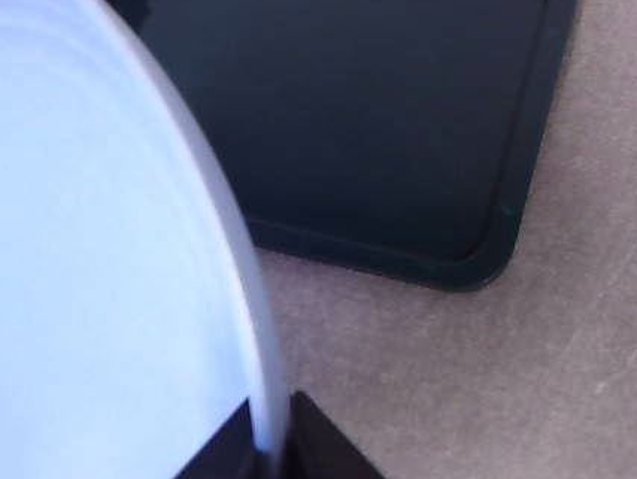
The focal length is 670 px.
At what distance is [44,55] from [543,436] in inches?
9.09

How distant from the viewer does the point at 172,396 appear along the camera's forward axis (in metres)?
0.15

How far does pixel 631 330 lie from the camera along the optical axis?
0.914 feet

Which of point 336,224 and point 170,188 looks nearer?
point 170,188

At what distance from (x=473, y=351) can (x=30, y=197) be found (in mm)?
195

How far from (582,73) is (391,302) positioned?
133 millimetres

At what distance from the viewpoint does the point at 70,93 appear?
143 millimetres

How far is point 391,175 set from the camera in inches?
12.33

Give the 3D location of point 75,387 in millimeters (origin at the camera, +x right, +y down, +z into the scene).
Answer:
(-61, 37, 165)

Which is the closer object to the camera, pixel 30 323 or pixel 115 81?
pixel 115 81

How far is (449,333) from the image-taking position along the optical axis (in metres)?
0.29

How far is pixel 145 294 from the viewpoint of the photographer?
14.6 centimetres

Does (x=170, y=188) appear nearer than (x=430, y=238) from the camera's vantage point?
Yes

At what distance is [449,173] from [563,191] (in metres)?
0.05

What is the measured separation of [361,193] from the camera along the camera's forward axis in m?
0.31

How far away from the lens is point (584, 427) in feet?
0.89

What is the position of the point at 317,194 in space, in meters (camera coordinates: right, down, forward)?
(-0.001, -0.021, 0.318)

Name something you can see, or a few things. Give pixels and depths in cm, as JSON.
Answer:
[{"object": "plate", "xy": [9, 269], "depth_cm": 17.0}]
